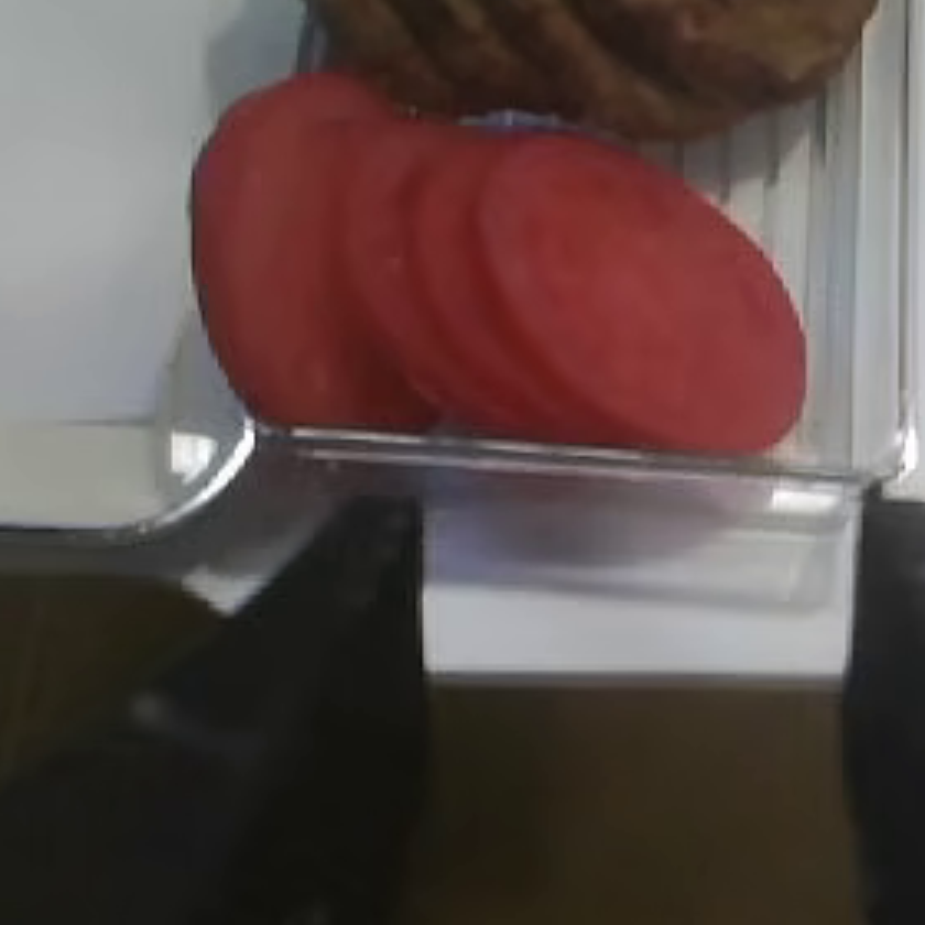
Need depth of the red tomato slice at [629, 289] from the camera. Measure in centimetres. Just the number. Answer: 33.4
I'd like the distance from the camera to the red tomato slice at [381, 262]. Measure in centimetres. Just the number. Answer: 31.6
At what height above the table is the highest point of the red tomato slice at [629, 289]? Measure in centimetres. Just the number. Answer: 5.7
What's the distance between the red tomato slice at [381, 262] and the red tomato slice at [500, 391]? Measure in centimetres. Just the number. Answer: 3.6
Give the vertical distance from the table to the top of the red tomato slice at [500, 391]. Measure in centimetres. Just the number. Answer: 5.9
